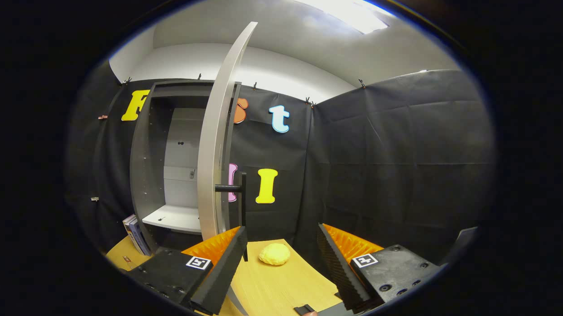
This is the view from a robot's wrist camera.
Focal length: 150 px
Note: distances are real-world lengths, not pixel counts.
range the spot at pixel (279, 89) to the spot at pixel (374, 115): 87.5cm
the spot at pixel (278, 219) range from camera: 105.8cm
the spot at pixel (279, 89) depth value: 121.1cm
camera range to the spot at pixel (335, 235): 10.5cm
the spot at pixel (258, 70) camera range: 116.2cm
greater camera distance (the spot at pixel (381, 202), the spot at pixel (247, 96)): The spot at pixel (247, 96)
point-to-point distance the spot at pixel (335, 235)–the spot at pixel (258, 70): 151.1cm
the spot at pixel (374, 115) depth estimate: 70.1cm
